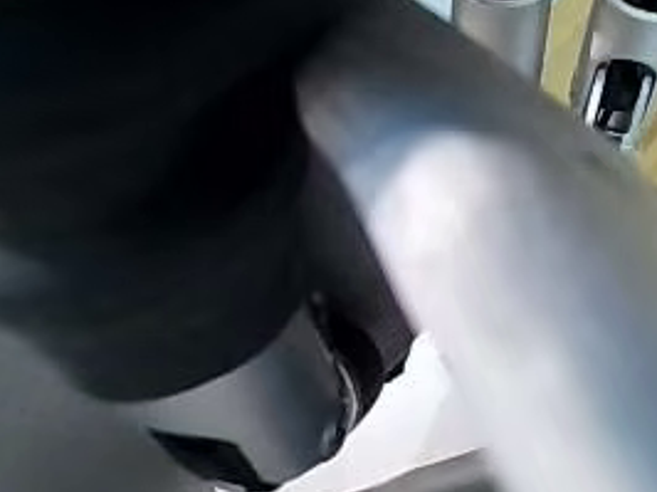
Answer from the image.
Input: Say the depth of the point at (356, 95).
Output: ~68mm.
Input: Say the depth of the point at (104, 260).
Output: ~64mm.
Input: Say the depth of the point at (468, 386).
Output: ~63mm.
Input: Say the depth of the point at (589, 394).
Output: ~56mm.
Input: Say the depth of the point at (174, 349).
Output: ~74mm.
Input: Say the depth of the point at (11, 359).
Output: ~84mm.
